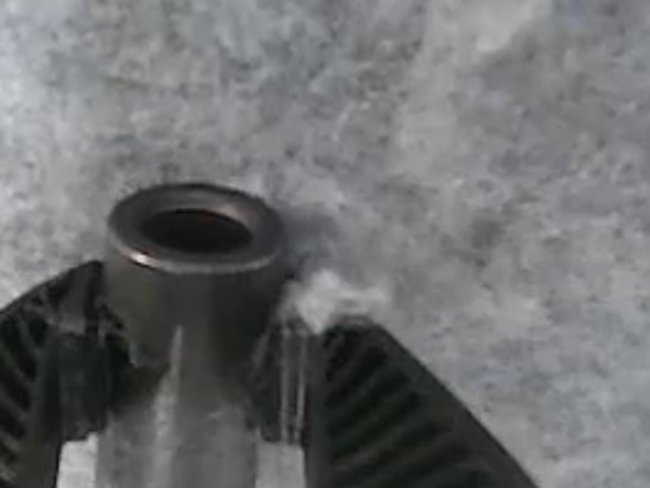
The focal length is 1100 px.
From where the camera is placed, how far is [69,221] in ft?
0.387

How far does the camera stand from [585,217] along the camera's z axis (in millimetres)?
119

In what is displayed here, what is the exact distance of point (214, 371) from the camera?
0.366ft

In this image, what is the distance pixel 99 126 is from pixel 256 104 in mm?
17

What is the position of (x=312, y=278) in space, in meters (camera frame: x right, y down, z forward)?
(-0.001, 0.004, 0.122)

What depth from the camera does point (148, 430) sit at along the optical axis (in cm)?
11.5

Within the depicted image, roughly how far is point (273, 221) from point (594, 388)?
0.043 metres

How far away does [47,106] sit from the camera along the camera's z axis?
112 millimetres

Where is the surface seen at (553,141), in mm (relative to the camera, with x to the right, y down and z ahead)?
(23, -11, 115)

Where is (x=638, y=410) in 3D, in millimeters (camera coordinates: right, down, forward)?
(36, 19, 132)

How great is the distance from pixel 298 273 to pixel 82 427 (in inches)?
1.09

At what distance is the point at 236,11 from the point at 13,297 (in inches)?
1.64

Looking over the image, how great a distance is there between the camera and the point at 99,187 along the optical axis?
0.116 m

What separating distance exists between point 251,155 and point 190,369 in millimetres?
23

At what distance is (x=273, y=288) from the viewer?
11.3cm

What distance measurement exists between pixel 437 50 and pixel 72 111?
38mm

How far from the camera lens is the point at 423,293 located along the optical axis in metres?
0.123

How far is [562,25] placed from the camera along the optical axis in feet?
0.357
